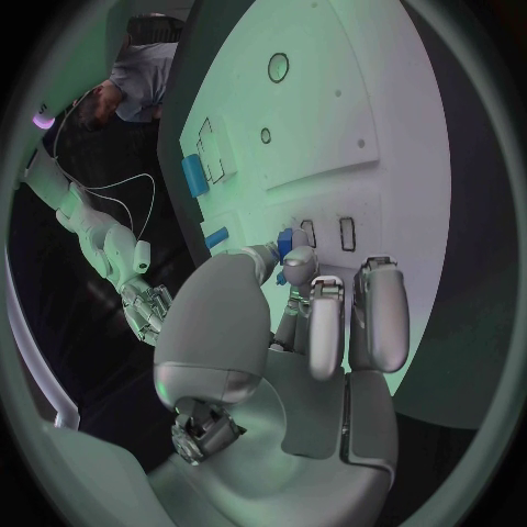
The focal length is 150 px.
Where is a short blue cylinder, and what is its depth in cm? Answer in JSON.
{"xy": [192, 169], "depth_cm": 21.1}
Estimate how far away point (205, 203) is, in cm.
27.5
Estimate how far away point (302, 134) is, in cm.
9.9
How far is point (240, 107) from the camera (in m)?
0.125
